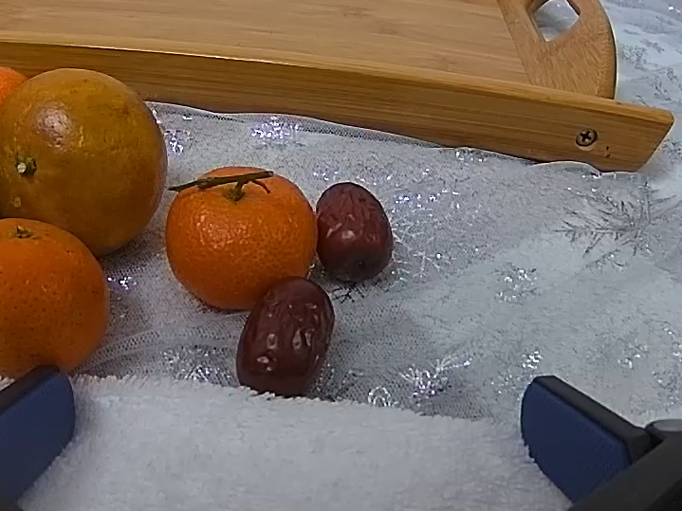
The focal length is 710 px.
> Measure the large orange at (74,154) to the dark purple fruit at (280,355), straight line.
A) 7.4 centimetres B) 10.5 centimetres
A
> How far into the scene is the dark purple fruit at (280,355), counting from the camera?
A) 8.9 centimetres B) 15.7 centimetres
B
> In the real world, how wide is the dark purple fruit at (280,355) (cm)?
2.0 centimetres
